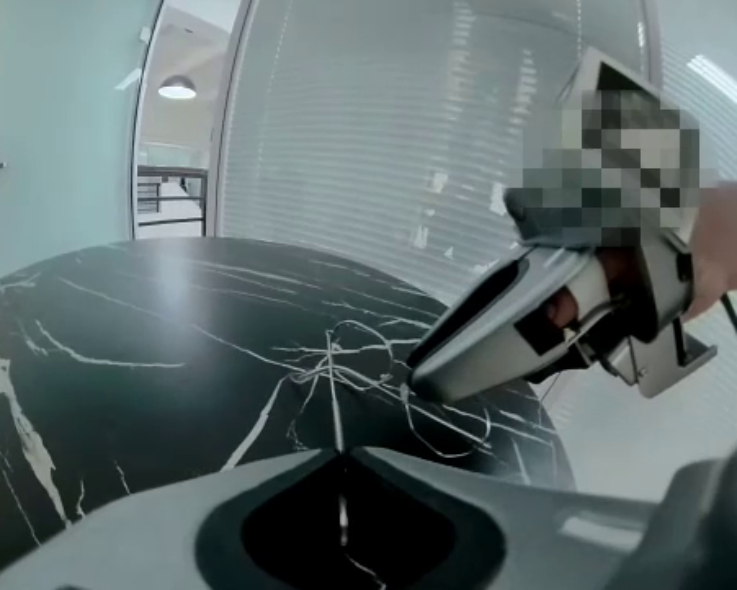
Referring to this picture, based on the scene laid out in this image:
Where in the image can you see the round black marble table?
(66, 345)

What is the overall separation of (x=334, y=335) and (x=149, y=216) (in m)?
2.186

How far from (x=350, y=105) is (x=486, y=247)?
0.468 m

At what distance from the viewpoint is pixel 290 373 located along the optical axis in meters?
0.180

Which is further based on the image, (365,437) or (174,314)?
(174,314)

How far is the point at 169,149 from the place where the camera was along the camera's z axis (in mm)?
2245

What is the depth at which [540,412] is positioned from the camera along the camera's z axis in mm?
202

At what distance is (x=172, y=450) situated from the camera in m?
0.093

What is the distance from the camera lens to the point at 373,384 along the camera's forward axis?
192 mm

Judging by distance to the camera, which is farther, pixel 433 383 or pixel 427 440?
pixel 427 440

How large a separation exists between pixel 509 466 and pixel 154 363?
0.909 feet

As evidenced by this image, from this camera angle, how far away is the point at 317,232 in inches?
26.04

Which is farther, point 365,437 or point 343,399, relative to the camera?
point 343,399

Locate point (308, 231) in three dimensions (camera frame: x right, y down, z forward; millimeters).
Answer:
(-165, -180, 672)

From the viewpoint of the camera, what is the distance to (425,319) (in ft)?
1.154

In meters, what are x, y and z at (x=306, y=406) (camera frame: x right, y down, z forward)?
(-0.042, 0.076, 0.153)

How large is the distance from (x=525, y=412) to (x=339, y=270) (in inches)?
15.12

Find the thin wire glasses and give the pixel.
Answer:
(358, 358)

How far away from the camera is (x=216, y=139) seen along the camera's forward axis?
69.6 centimetres
